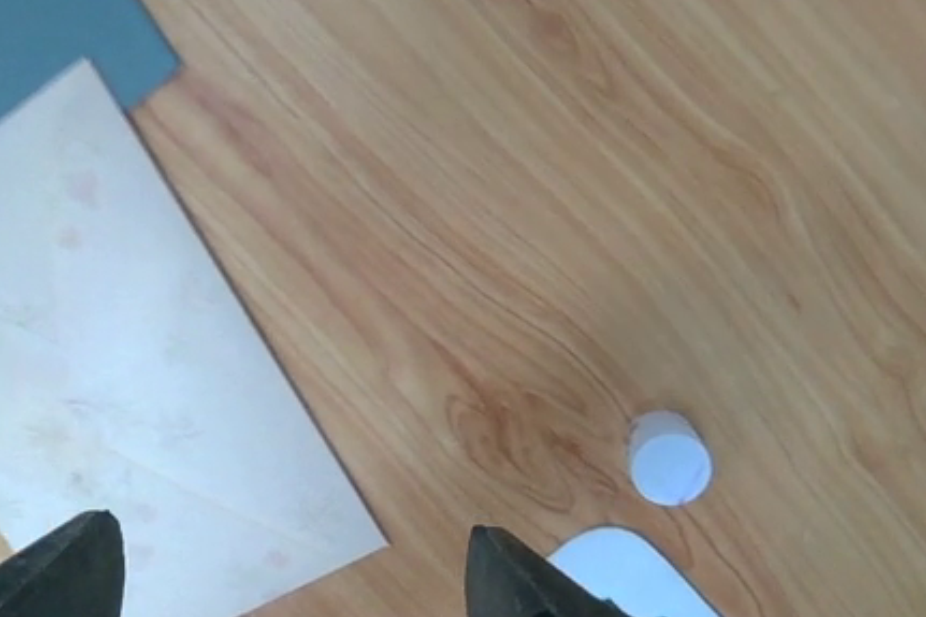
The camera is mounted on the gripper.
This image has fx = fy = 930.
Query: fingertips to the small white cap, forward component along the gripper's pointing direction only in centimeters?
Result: 6.0 cm
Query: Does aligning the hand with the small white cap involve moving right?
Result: yes
